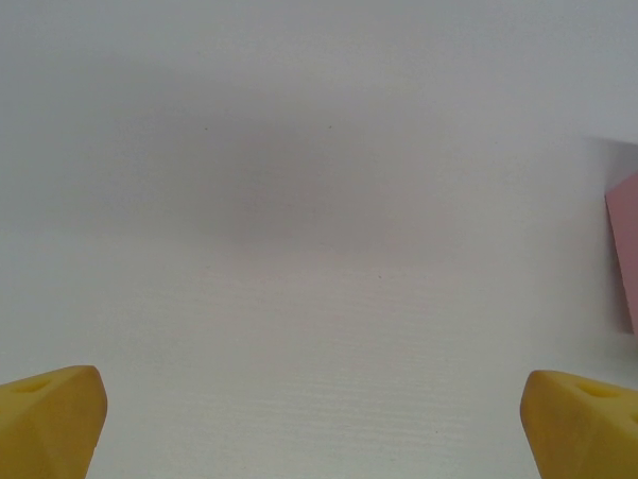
Distance of the box @ (636, 259) from the lens? Give it in inches. Answer: about 9.9 inches
How far away does the spot at pixel (84, 96) sit from the point where this was shot? Give it in inches. Answer: about 9.5 inches
how far away is the spot at pixel (291, 104) from the camera in this shot
Give it in inches. Answer: about 10.2 inches
Which is further into the scene, the spot at pixel (269, 296) or the spot at pixel (593, 96)? Answer: the spot at pixel (593, 96)
What depth does the camera see the spot at pixel (311, 315) at? Give it in inches. Answer: about 9.4 inches
Distance from the box @ (636, 259) to the spot at pixel (311, 315)? Give it in inches. Answer: about 7.8 inches
Range to the spot at pixel (36, 158)? Give it in inches. Answer: about 9.1 inches
How far is it from the spot at pixel (291, 104) over to the spot at pixel (593, 96)? Give it in inches. Answer: about 8.5 inches
